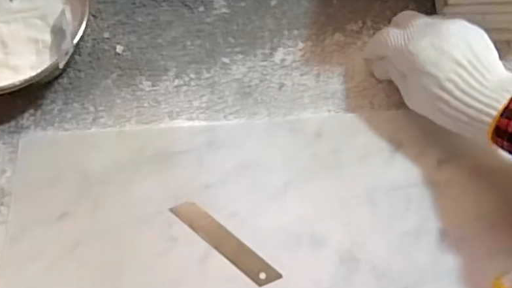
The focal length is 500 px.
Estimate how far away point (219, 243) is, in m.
0.393
